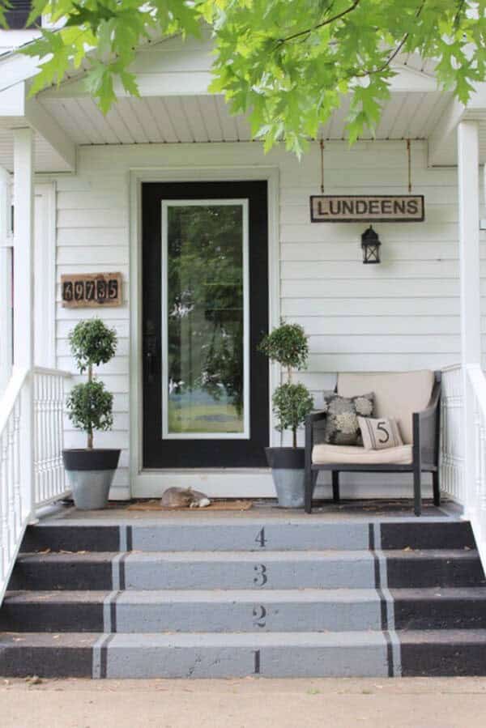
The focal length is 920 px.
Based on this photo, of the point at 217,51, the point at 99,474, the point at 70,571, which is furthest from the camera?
the point at 99,474

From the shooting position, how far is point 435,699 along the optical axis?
12.0 ft

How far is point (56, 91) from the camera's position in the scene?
4.98 meters

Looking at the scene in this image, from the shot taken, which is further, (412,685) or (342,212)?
(342,212)

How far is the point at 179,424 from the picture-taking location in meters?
6.04

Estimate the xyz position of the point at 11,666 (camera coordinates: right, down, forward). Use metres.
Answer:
(-1.00, 1.30, 3.98)

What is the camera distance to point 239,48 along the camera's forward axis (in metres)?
3.67

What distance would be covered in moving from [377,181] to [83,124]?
1904 millimetres

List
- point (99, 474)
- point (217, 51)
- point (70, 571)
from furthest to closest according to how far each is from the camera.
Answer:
1. point (99, 474)
2. point (70, 571)
3. point (217, 51)

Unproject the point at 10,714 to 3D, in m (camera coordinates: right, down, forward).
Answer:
(-0.89, 1.34, 3.53)

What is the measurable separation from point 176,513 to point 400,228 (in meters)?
2.34

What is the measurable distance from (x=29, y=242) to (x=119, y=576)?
1803 millimetres

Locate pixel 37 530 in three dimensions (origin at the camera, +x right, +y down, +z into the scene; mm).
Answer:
(-1048, 847, 4715)

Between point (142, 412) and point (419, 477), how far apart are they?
6.43 feet

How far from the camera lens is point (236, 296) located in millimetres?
6070

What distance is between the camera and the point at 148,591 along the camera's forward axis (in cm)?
438

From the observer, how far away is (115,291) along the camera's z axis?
5.98 m

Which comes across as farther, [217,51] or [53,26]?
[53,26]

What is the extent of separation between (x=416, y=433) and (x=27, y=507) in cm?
207

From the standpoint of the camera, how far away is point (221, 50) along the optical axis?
341 centimetres

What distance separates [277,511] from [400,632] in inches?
50.4

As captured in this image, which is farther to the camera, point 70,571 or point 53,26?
point 53,26

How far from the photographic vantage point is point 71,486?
17.9 feet
